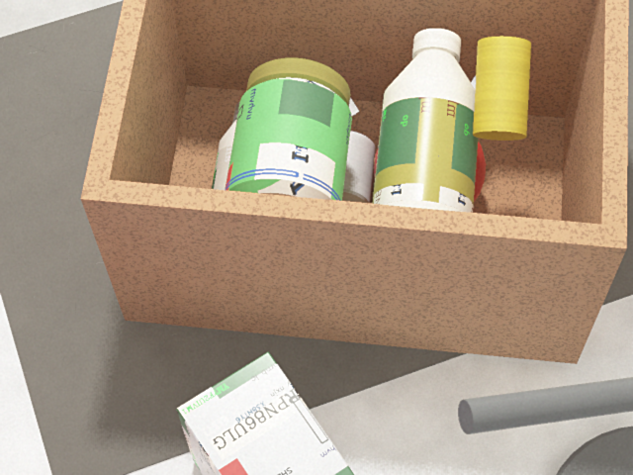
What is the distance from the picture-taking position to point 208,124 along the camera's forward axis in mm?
954

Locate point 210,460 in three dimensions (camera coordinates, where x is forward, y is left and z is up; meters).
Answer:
(0.744, 0.059, -0.125)

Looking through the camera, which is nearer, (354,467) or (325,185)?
(325,185)

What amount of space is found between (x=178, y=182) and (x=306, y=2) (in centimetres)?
16.1

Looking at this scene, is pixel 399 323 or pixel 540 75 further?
pixel 540 75

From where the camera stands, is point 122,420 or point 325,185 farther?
point 122,420

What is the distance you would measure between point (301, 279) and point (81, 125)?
24.9 centimetres

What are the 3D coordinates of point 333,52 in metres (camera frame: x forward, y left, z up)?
(0.912, -0.012, 0.126)

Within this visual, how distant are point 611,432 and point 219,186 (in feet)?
0.983

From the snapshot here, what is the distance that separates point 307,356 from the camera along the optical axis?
2.874 feet

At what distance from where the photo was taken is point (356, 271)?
0.782m

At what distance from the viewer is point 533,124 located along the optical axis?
0.950 m

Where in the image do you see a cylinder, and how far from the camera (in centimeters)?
(501, 88), 79.0 centimeters

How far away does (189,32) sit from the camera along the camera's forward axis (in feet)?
2.982

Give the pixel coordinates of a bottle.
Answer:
[428, 131]

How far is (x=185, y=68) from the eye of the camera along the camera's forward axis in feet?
3.116

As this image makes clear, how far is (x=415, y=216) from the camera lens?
0.730 m

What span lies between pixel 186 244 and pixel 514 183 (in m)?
0.266

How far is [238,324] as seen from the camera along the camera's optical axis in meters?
0.874
